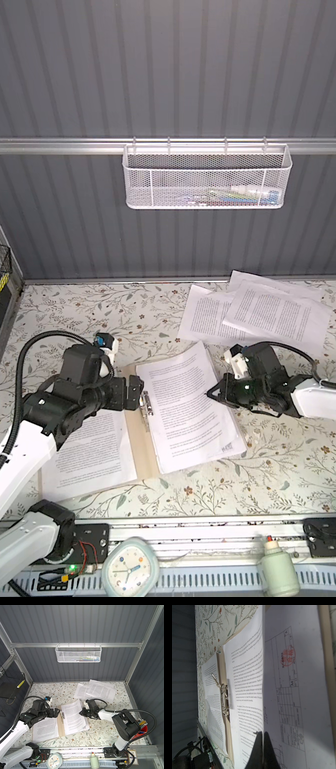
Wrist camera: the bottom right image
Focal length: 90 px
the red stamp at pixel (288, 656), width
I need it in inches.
approx. 0.7 in
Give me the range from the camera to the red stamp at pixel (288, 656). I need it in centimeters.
approx. 12.0 cm
